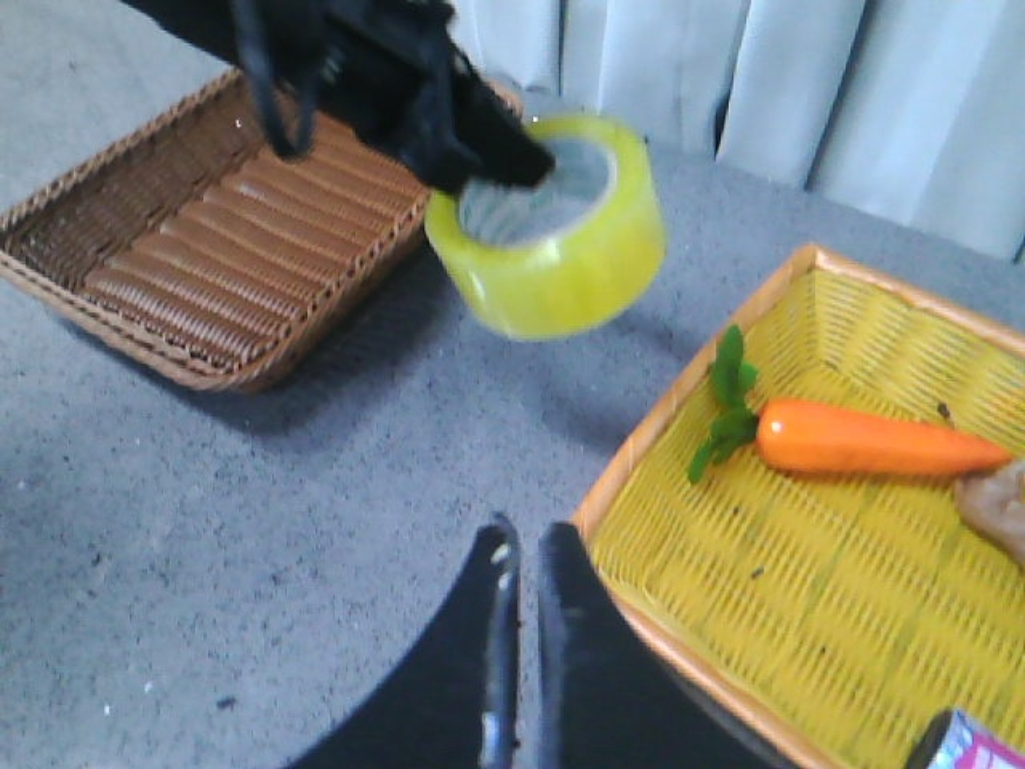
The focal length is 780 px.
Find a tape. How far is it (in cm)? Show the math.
Location: (550, 260)
Endpoints: (463, 299), (648, 164)
Size in the image = sqrt((648 - 463)^2 + (299 - 164)^2) = 229 px
Physical size ≈ 9.9 cm
Depth = focal length * physical size / size in the image = 780 * 9.9 / 229 = 33.7 cm
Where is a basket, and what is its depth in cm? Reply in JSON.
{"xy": [835, 607], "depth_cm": 41.9}
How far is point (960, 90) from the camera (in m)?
0.535
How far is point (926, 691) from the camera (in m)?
0.391
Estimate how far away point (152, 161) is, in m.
0.600
